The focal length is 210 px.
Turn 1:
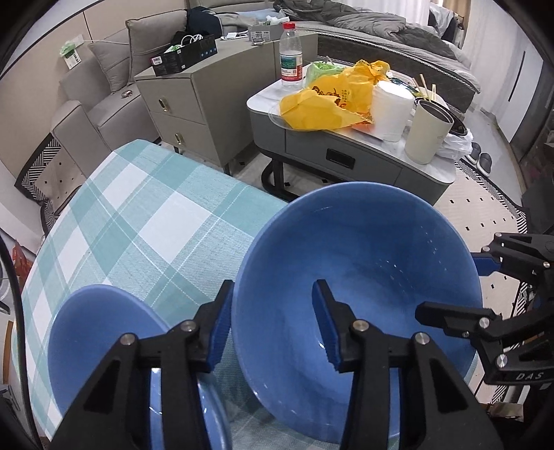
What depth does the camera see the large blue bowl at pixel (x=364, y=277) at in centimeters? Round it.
17 cm
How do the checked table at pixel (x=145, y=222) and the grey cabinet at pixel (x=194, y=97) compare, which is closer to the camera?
The checked table
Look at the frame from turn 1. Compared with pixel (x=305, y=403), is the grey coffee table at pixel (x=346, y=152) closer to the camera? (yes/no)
No
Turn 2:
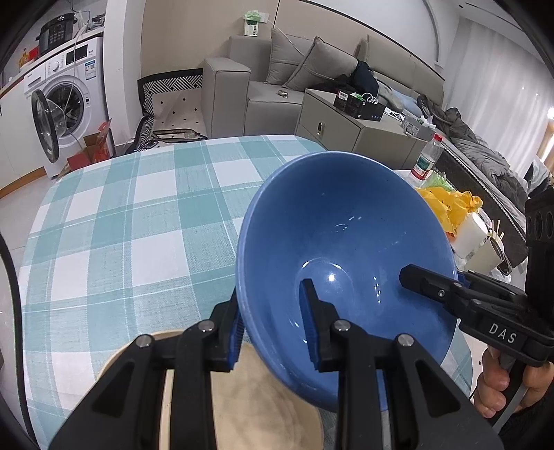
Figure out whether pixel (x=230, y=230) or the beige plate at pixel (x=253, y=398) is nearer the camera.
The beige plate at pixel (x=253, y=398)
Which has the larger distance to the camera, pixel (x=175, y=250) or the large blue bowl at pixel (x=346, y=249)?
Pixel (x=175, y=250)
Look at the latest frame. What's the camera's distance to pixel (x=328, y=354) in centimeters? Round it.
7 cm
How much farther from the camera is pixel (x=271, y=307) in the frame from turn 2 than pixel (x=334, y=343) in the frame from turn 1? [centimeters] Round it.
5 cm
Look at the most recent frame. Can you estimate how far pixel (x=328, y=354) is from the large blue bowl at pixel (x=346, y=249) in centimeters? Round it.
13 cm
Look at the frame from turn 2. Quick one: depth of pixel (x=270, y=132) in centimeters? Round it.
115 cm
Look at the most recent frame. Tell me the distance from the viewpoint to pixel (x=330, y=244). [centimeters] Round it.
18 cm
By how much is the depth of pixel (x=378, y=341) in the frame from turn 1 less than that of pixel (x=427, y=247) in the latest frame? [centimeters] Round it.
8 cm
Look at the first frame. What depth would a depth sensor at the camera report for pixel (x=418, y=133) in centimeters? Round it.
32 cm
